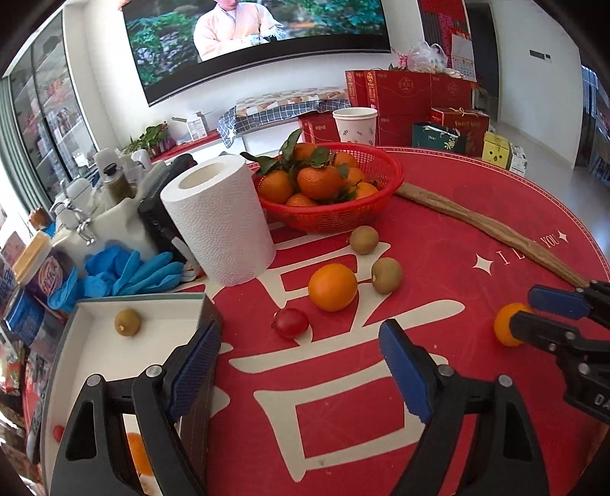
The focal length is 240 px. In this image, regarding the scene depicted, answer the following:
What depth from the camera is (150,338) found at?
0.588ft

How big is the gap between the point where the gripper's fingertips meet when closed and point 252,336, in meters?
0.061

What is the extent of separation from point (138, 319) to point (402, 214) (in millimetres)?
300

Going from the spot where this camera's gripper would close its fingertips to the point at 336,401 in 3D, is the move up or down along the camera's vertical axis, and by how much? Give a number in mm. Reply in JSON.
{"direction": "down", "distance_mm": 55}

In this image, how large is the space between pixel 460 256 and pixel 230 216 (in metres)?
0.208

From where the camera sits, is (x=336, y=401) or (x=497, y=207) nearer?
(x=336, y=401)

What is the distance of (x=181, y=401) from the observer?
0.209 feet

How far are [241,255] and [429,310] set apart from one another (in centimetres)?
16.0

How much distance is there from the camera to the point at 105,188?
175mm

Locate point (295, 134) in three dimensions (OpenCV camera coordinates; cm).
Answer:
(-0.4, -12.5, 20.9)

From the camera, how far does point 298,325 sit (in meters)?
0.157

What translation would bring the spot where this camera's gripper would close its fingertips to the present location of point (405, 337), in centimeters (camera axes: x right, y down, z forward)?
(4.7, -0.1, -3.9)

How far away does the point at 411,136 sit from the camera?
1.182 meters

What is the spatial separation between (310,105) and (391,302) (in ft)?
4.735

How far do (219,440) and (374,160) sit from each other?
12.80 inches

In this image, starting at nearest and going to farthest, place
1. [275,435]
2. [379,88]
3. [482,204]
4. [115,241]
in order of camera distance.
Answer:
[275,435] < [115,241] < [482,204] < [379,88]

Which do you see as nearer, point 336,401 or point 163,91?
point 336,401

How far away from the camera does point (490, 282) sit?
0.518 ft

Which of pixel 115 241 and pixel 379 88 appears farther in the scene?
pixel 379 88

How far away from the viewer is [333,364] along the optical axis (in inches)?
5.78

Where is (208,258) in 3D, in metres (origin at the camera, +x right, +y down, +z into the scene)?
(-0.077, -0.002, 0.189)

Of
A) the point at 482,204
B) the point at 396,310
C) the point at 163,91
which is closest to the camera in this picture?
the point at 396,310

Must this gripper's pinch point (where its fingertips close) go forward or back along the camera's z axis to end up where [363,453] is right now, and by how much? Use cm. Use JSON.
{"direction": "back", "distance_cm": 3.0}

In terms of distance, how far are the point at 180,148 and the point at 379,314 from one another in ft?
5.527

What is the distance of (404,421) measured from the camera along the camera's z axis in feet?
0.356

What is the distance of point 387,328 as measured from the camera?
10.3 centimetres

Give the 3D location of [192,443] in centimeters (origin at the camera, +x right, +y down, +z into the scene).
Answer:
(-6.5, 11.1, 9.9)
